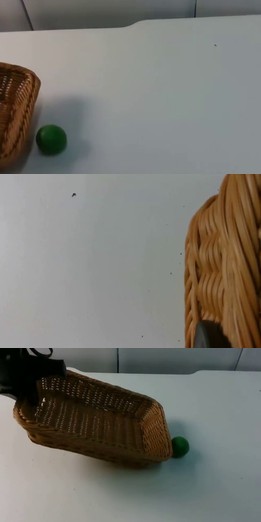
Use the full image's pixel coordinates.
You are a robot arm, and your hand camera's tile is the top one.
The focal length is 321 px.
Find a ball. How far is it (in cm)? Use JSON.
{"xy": [51, 140], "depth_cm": 47.9}
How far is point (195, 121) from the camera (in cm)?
53.6
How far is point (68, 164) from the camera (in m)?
0.483
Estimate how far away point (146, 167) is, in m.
0.474
